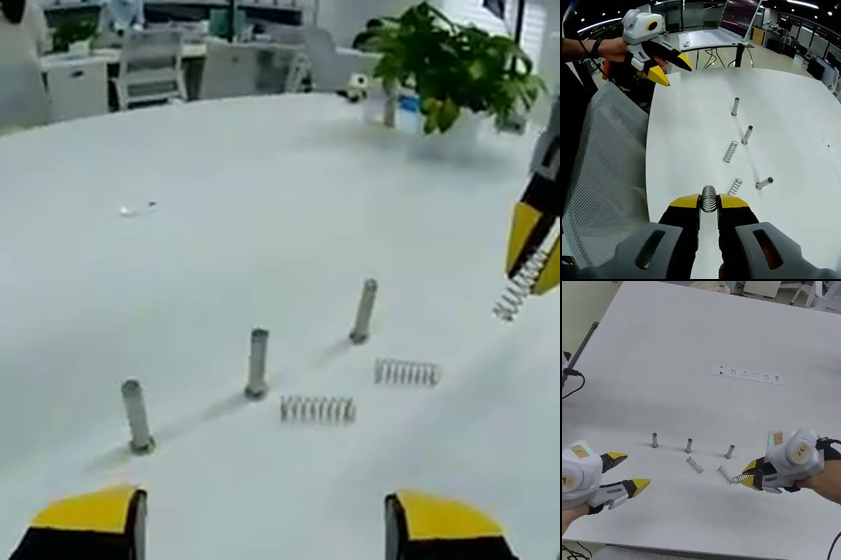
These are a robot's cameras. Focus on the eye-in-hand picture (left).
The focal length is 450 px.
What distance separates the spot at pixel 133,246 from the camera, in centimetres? 48.9 centimetres
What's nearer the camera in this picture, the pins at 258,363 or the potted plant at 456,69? The pins
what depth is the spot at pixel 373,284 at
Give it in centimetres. 35.6 centimetres
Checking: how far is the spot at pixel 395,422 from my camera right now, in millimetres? 310 millimetres
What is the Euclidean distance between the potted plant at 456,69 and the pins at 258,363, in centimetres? 76.1 centimetres
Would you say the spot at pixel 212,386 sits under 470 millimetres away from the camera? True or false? True
